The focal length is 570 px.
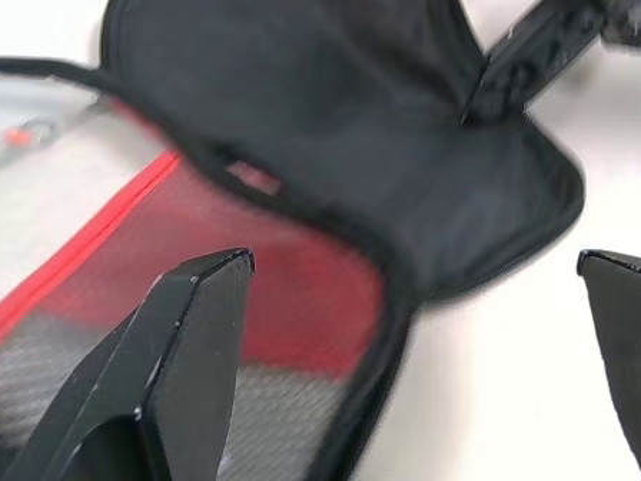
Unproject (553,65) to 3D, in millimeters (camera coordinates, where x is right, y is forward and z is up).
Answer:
(101, 234, 76)

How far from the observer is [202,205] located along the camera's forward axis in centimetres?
21.3

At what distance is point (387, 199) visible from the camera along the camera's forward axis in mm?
225

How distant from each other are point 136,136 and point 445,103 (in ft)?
0.46

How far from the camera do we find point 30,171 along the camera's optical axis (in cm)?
23.6

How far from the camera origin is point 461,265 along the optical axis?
0.669ft

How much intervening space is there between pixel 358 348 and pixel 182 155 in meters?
0.11

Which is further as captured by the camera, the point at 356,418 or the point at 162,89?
the point at 162,89

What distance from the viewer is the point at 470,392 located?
0.17 m

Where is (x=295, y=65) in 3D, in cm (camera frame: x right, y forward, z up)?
(-1.2, 27.0, 8.4)

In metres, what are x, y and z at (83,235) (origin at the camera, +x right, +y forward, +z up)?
(-0.086, 0.213, 0.002)

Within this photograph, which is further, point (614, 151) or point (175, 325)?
point (614, 151)

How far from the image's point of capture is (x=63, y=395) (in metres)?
0.07

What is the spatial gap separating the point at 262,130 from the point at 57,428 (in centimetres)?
19.6

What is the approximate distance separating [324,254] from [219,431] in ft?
0.40

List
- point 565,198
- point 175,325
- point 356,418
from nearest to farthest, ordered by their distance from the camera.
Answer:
point 175,325 → point 356,418 → point 565,198

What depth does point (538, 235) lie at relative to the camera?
0.697 feet

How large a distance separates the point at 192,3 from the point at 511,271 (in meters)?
0.20

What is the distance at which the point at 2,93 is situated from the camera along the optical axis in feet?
0.87

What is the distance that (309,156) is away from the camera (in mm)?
238

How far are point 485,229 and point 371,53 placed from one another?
113 mm

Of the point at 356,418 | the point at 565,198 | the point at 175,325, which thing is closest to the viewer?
the point at 175,325

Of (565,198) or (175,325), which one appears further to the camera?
(565,198)
